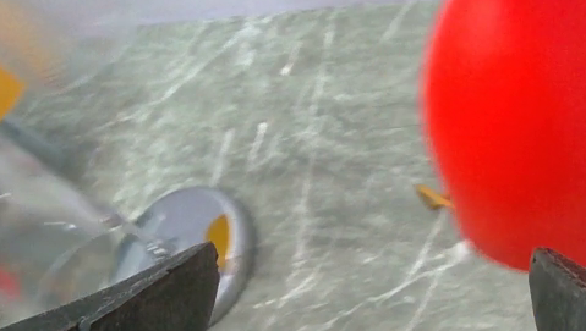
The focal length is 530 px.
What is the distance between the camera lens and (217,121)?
600 millimetres

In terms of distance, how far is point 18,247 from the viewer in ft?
0.912

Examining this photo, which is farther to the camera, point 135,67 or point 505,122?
point 135,67

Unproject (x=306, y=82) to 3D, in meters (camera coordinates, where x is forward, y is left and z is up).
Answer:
(0.566, -0.016, 0.086)

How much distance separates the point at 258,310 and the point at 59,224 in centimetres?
20.3

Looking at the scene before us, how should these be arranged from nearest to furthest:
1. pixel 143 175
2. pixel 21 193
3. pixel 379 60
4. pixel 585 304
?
pixel 585 304 → pixel 21 193 → pixel 379 60 → pixel 143 175

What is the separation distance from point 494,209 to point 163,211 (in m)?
0.442

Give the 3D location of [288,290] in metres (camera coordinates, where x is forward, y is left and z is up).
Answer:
(0.445, 0.003, -0.104)

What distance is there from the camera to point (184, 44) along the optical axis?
27.95 inches

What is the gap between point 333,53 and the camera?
570 mm

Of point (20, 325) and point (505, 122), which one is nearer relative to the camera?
point (20, 325)

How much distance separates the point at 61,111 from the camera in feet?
2.497

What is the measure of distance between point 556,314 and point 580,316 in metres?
0.016

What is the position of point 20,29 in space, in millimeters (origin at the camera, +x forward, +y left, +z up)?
(280, 126, 63)

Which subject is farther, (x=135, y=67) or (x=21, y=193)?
(x=135, y=67)

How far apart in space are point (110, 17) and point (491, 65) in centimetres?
22.7

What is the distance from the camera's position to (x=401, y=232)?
41.9 cm

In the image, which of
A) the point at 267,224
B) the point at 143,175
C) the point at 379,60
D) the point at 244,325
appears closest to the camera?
the point at 244,325

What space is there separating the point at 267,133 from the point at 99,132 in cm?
24.9

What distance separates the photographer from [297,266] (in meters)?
0.452

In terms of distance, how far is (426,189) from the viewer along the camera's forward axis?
427 mm

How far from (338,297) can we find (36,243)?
219mm

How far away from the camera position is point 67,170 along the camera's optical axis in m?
0.685
